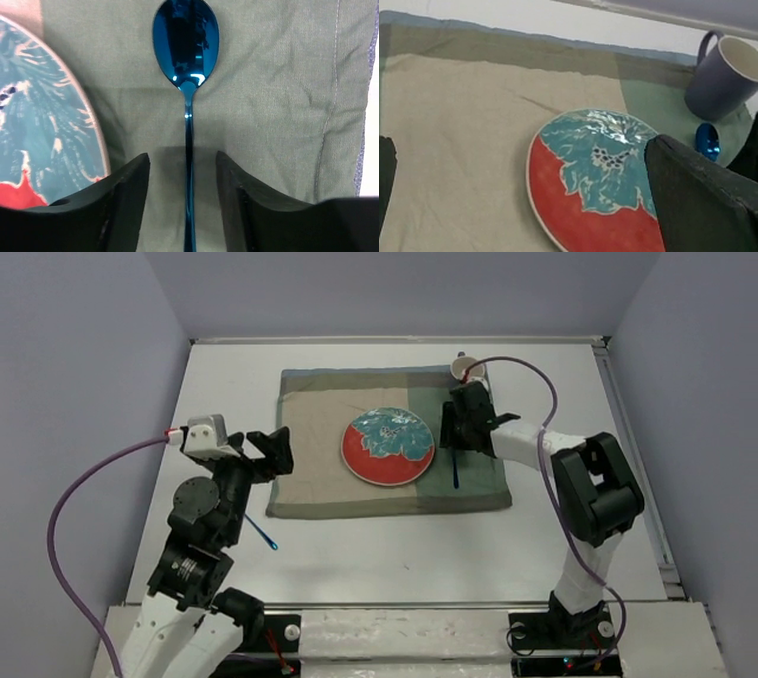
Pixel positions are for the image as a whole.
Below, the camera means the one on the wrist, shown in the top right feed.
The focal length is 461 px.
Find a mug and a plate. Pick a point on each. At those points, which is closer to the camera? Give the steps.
Mug: at (723, 78), depth ~ 59.0 cm
Plate: at (600, 198), depth ~ 49.8 cm
Compare the depths: 49.8 < 59.0
Closer: plate
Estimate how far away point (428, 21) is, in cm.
59.5
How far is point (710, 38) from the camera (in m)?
0.739
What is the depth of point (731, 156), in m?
0.611
